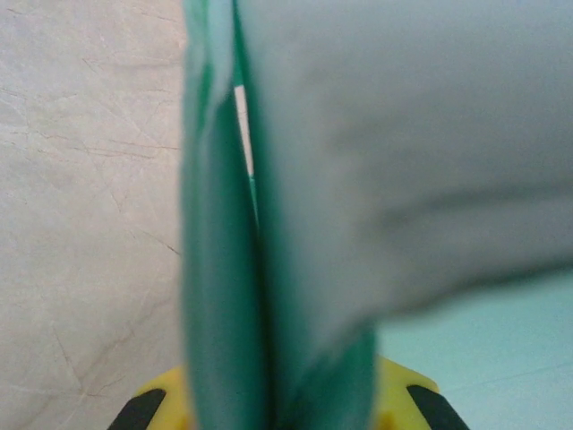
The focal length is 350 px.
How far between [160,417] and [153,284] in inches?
4.60

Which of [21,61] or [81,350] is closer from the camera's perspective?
[81,350]

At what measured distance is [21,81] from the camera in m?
0.159

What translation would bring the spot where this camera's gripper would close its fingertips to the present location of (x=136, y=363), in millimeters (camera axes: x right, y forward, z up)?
(-63, 57, -28)

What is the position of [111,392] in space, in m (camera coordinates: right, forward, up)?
(-0.069, 0.141, -0.072)

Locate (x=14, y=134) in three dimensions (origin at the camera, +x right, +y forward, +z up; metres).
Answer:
(-0.116, 0.151, 0.035)

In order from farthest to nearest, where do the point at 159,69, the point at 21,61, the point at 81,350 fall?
the point at 159,69
the point at 21,61
the point at 81,350

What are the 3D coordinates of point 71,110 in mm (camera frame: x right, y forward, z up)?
(-102, 168, 51)

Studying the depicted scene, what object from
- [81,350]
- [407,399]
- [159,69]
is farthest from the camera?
[159,69]

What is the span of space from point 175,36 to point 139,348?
18.3 centimetres

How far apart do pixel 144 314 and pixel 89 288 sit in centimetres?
2.6

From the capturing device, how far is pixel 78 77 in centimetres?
17.5

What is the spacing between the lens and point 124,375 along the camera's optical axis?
14.5 cm

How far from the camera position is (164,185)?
0.600 feet

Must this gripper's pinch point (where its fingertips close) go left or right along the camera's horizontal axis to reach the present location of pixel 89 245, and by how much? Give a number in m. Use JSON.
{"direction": "left", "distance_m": 0.086}

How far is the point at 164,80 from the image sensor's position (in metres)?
0.204

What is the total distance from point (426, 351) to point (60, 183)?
0.185 meters

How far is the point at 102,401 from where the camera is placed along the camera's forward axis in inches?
5.46

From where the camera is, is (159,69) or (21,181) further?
(159,69)

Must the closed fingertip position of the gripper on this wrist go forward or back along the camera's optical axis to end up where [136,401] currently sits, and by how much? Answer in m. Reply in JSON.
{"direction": "back", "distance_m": 0.034}

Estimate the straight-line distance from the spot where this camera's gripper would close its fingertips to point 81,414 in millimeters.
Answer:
97

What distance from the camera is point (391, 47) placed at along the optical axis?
0.580ft

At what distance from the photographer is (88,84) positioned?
177 mm

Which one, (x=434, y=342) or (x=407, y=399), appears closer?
(x=407, y=399)

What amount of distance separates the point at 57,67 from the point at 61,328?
124 millimetres

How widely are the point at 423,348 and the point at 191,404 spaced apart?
137 mm

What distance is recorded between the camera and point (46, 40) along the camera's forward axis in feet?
0.564
